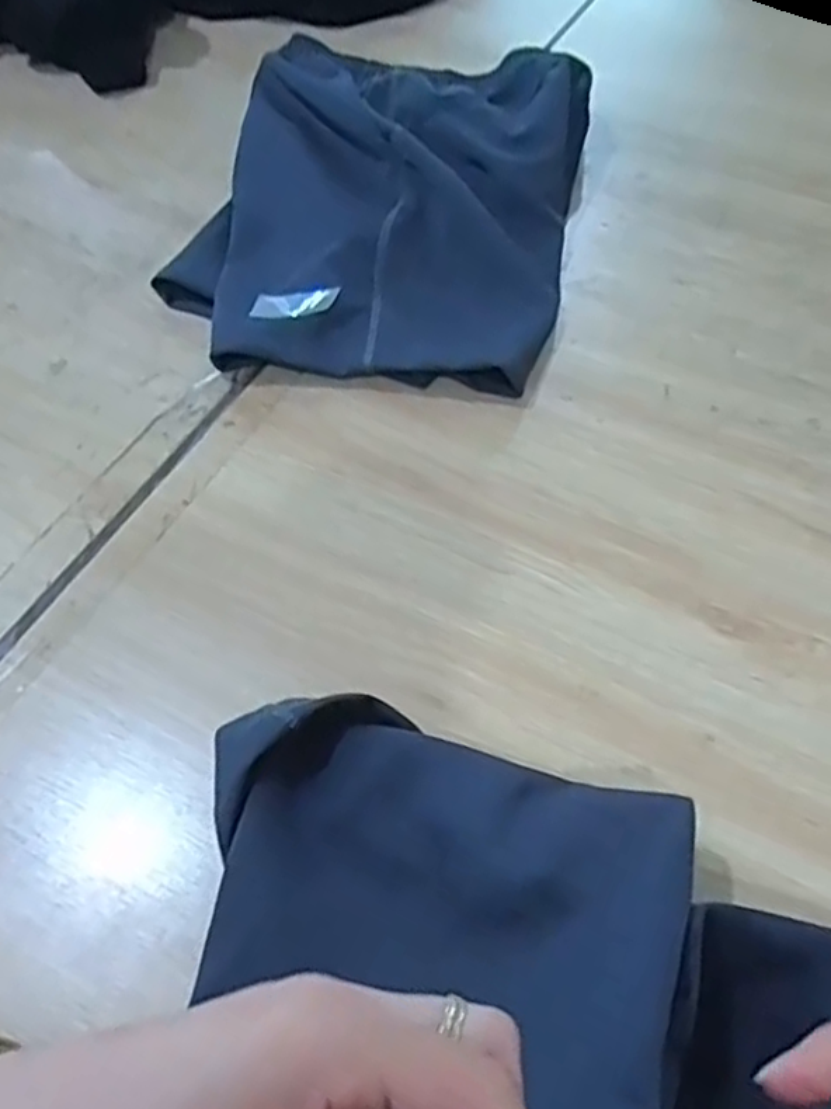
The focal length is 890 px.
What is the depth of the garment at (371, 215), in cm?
62.5
